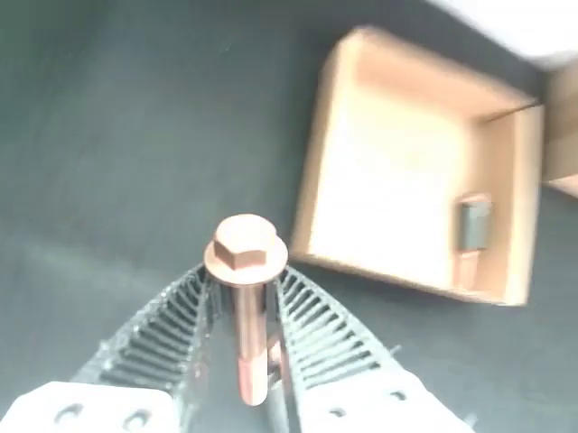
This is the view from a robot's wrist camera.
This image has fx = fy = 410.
Straight-line distance, the copper bolt at pixel 246,254 to point 364,354 in mm? Roughly is fine. Don't use digits. Answer: thirty-eight millimetres
The copper bolt at pixel 246,254 or point 442,159: which one is farther away from the camera? Answer: point 442,159
Of point 60,121 and point 364,354, which lies nearer to the camera? Answer: point 364,354
Does the gap between the lens and point 60,202 exceed 100 millimetres? True or false? Answer: true
I'd like to know the distance between point 60,202 and point 228,115. Report lengths in mm. Roughly is fine. Don't use digits. Answer: one hundred twelve millimetres
Check if point 128,68 is closer to camera than point 425,156. True or false? Answer: true
Now find how far point 128,68 is from point 442,159. Report lengths in mm. Roughly is fine. Don't use digits. Answer: two hundred twenty-five millimetres
